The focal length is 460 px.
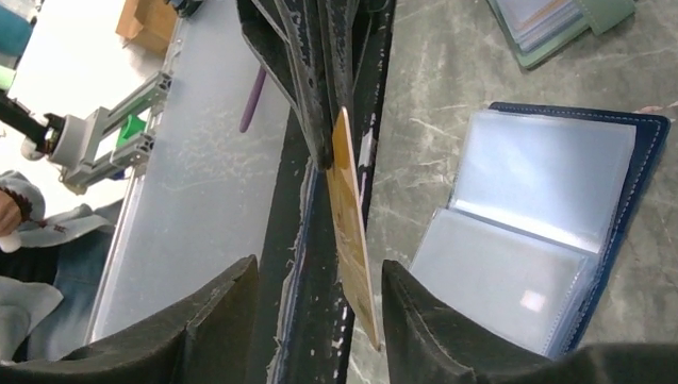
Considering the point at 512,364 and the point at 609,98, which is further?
the point at 609,98

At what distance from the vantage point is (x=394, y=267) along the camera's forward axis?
0.433ft

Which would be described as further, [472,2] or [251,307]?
[472,2]

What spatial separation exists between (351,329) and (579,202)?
17.5 cm

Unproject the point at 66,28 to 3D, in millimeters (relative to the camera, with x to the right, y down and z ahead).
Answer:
(-1481, -889, 2518)

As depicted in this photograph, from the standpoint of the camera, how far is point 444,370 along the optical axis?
2.47 inches

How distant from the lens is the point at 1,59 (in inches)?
93.50

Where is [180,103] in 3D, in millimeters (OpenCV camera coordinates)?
(-255, -141, 745)

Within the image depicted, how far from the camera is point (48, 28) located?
2.46 m

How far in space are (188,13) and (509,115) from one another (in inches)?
30.21

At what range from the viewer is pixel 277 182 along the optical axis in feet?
1.48

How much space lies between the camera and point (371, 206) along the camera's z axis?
1.158 ft

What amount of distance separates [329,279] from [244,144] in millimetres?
236

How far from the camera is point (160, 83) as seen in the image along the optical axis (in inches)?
32.27

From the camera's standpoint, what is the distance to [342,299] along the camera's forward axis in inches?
13.41

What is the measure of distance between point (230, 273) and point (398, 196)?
0.22m

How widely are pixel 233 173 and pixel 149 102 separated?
42.4 cm

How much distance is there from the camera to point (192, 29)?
83.4 cm

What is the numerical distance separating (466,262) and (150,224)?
530mm

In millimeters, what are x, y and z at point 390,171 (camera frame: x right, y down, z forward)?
(39, -15, 352)

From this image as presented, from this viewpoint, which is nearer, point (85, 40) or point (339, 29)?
point (339, 29)

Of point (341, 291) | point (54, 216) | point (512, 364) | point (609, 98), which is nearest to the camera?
point (512, 364)

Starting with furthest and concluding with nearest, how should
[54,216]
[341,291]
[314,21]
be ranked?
[54,216] → [341,291] → [314,21]
